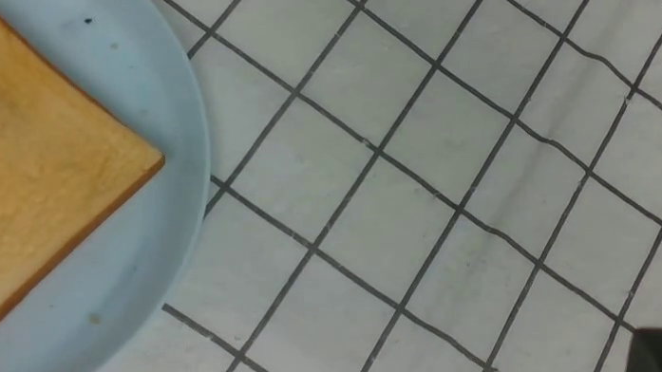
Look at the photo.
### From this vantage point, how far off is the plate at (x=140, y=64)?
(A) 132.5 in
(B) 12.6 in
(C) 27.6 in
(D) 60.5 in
(B)

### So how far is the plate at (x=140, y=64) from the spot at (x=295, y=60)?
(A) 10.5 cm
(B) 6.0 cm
(B)

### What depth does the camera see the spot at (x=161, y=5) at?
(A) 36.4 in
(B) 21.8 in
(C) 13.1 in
(C)

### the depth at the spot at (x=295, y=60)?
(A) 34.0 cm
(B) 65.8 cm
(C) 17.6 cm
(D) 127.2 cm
(A)

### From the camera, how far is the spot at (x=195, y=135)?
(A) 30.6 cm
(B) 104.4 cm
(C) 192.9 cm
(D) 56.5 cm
(A)

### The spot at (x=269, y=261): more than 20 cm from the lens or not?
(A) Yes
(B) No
(A)

